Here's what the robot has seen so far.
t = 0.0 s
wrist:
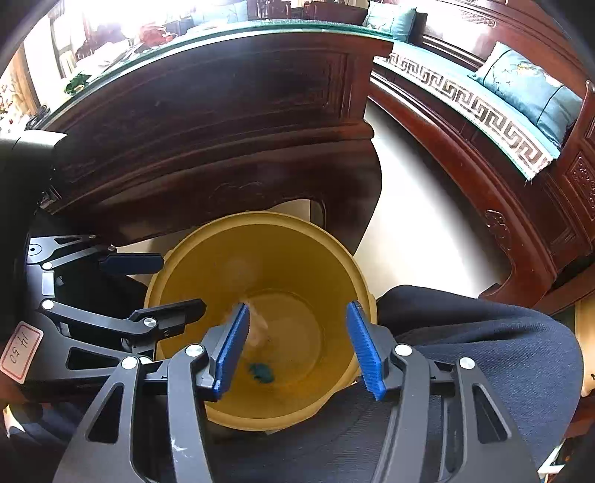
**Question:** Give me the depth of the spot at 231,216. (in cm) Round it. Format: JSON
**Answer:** {"answer_cm": 32}

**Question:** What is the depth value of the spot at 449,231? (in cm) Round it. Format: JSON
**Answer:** {"answer_cm": 62}

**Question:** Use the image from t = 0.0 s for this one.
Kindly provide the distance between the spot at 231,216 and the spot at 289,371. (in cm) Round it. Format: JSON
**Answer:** {"answer_cm": 32}

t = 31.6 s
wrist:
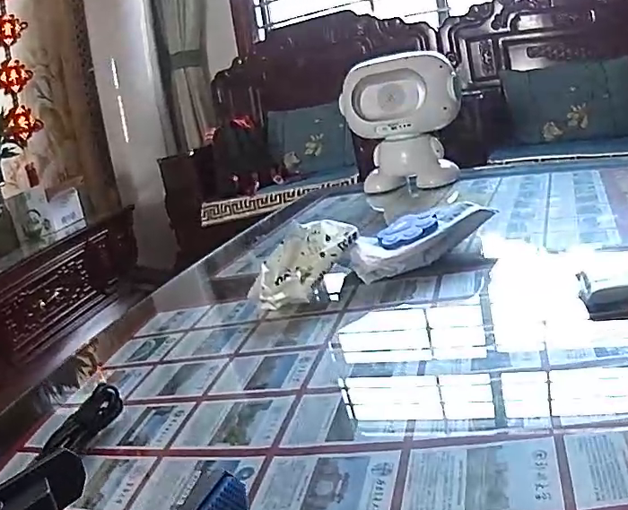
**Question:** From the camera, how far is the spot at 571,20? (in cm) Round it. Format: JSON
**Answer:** {"answer_cm": 192}

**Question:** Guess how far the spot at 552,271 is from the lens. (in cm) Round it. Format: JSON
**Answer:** {"answer_cm": 58}

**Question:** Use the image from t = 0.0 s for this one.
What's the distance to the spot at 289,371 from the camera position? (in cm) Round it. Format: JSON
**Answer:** {"answer_cm": 42}

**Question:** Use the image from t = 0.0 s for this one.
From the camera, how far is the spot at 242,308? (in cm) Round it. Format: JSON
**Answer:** {"answer_cm": 11}

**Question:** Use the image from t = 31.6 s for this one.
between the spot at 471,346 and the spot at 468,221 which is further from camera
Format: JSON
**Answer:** {"answer": "spot at 468,221"}

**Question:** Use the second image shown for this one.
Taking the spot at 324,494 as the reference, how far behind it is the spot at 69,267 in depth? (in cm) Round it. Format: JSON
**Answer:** {"answer_cm": 152}

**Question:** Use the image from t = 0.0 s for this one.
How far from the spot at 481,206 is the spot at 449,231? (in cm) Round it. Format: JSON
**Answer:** {"answer_cm": 19}

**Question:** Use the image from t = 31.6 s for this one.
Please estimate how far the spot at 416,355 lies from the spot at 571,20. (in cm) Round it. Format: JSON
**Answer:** {"answer_cm": 200}

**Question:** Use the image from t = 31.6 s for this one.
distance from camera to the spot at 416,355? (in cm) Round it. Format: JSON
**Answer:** {"answer_cm": 48}

